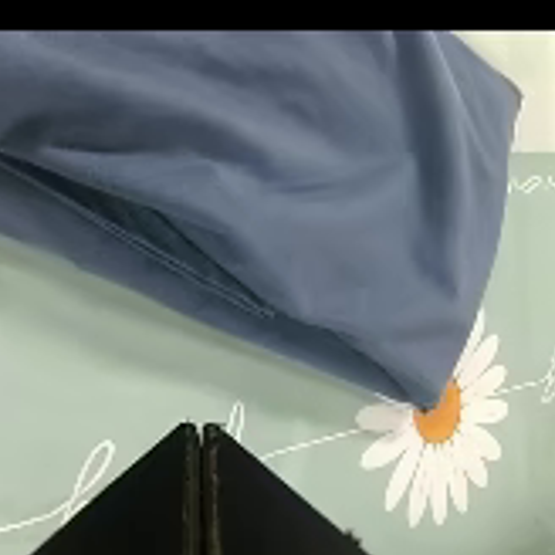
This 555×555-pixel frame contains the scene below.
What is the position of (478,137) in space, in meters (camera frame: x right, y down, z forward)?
(0.108, -0.076, 0.456)

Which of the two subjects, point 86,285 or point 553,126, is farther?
point 553,126

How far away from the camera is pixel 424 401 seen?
41.4 centimetres

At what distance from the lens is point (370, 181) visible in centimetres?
40.1

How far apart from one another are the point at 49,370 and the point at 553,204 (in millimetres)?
330

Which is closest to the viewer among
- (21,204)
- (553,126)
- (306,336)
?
(21,204)

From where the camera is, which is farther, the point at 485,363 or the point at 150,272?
the point at 485,363

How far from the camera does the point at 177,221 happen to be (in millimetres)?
329

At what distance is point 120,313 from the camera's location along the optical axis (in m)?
0.311

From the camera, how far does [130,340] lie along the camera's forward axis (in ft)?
1.028

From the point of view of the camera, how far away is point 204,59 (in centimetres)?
34.0

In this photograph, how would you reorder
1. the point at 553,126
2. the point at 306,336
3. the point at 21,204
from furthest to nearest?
1. the point at 553,126
2. the point at 306,336
3. the point at 21,204

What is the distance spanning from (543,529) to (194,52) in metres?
0.341

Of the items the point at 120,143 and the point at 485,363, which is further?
the point at 485,363

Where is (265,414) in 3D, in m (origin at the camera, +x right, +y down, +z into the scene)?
(-0.005, 0.060, 0.355)

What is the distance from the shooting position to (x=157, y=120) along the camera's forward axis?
31.7cm

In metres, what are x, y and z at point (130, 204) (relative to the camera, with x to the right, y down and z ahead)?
(-0.057, -0.028, 0.316)

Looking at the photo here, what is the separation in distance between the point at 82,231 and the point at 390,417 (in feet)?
0.614

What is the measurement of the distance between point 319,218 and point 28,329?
15.0cm

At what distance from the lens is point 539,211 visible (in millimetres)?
490

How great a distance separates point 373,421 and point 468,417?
7.3 centimetres

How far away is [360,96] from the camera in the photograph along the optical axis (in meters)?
0.399

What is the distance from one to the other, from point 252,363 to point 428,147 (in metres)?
0.155
